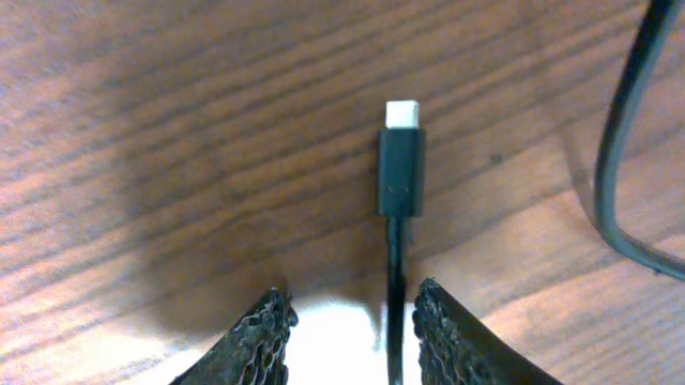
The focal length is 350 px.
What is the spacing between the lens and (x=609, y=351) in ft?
0.38

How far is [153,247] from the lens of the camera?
0.09 metres

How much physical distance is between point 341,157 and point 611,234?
0.09 meters

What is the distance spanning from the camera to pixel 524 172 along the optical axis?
0.10 metres

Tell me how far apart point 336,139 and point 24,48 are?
7.7cm

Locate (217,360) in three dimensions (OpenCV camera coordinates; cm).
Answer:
(-2.2, 3.1, 6.3)

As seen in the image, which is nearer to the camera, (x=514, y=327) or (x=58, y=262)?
(x=58, y=262)

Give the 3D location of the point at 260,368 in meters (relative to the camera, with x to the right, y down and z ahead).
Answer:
(-0.019, 0.042, 0.082)

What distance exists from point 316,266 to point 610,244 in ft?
0.30

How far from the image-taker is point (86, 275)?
0.301 feet

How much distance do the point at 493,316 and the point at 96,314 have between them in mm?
116

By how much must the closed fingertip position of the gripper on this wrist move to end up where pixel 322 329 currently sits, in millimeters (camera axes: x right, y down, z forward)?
(-5, 6, 7)

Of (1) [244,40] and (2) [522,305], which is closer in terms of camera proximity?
(1) [244,40]

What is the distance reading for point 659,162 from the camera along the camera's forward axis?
106 millimetres

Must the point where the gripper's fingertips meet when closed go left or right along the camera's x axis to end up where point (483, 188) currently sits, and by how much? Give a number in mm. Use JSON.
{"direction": "right", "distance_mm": 42}

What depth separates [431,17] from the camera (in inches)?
3.56

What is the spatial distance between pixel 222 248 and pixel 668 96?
13.7cm

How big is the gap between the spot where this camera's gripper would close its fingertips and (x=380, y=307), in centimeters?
1.5

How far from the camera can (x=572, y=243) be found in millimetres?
108

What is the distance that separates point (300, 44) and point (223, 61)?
20 millimetres

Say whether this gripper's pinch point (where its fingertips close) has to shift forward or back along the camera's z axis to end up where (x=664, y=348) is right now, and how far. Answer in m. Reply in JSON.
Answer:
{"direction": "forward", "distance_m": 0.024}

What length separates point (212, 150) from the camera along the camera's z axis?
0.295 ft

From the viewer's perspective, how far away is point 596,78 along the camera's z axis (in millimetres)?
99

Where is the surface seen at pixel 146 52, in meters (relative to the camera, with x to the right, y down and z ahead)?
(-0.047, -0.034, 0.084)
